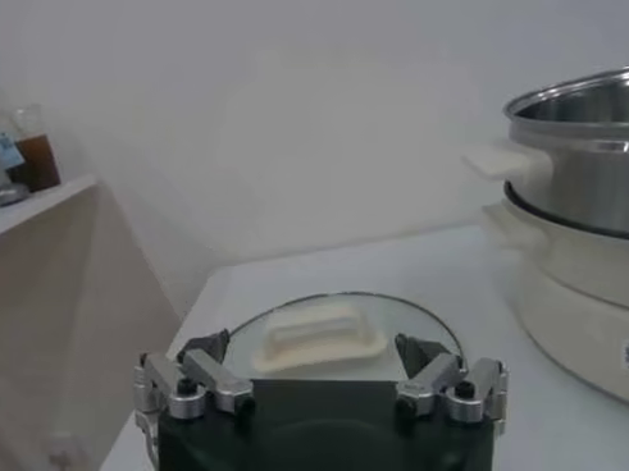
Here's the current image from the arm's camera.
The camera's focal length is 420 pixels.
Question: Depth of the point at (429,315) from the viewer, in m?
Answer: The depth of the point at (429,315) is 0.485 m.

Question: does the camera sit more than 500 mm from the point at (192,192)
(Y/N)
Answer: Y.

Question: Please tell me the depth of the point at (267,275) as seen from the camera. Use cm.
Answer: The camera is separated from the point at (267,275) by 65.3 cm.

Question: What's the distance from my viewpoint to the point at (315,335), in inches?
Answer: From the viewpoint of this photo, the point at (315,335) is 16.3 in away.

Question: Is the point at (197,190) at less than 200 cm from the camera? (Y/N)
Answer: Y.

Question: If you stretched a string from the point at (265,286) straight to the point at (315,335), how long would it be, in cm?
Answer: distance from the point at (265,286) to the point at (315,335) is roughly 22.8 cm

